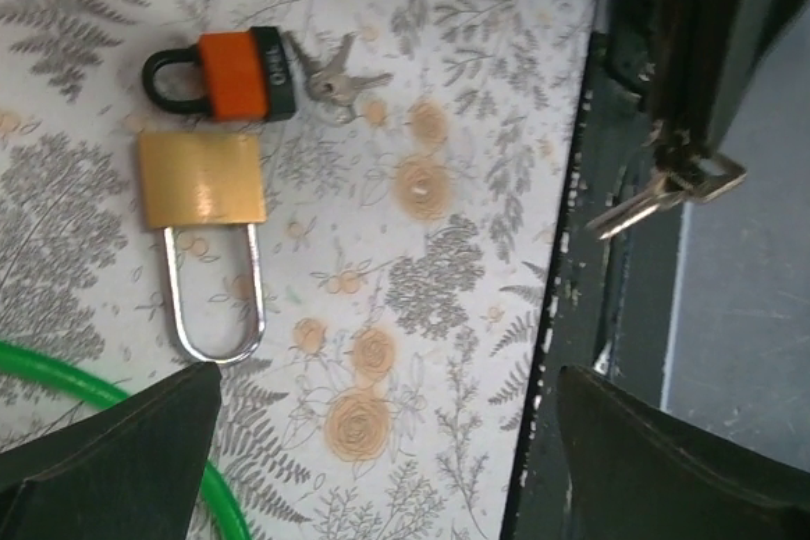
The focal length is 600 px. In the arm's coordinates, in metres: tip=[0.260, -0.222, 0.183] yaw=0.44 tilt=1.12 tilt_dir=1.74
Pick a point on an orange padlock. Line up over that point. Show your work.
Orange padlock: at (240, 59)
Going straight down, the gripper lands at: (225, 390)
Error right in the image ≈ -0.009 m, ignoring height (the point only appears right of the landing spot because of the viewpoint)
Error up in the image ≈ 0.162 m
Image right, in the arm's axes = (cos(yaw), sin(yaw)) = (cos(0.44), sin(0.44)) = (0.905, 0.426)
Image up, in the arm's axes = (-sin(yaw), cos(yaw)) = (-0.426, 0.905)
Move = error right × image right + error up × image up = -0.009 × (0.905, 0.426) + 0.162 × (-0.426, 0.905) = (-0.077, 0.143) m
Target = tip + move = (0.260, -0.222) + (-0.077, 0.143) = (0.183, -0.079) m
Length of the move = √((-0.077)² + 0.143²) = 0.162 m
Lined up already (within 0.02 m)? 0.162 ≥ 0.02, so no
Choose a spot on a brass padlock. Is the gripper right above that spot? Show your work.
Brass padlock: at (199, 166)
Going straight down, the gripper lands at: (225, 390)
Error right in the image ≈ -0.024 m
Error up in the image ≈ 0.105 m
Image right, in the arm's axes = (cos(yaw), sin(yaw)) = (cos(0.44), sin(0.44)) = (0.905, 0.426)
Image up, in the arm's axes = (-sin(yaw), cos(yaw)) = (-0.426, 0.905)
Move = error right × image right + error up × image up = -0.024 × (0.905, 0.426) + 0.105 × (-0.426, 0.905) = (-0.066, 0.085) m
Target = tip + move = (0.260, -0.222) + (-0.066, 0.085) = (0.194, -0.137) m
Length of the move = √((-0.066)² + 0.085²) = 0.108 m
Lined up (within 0.02 m)? 0.108 ≥ 0.02, so no
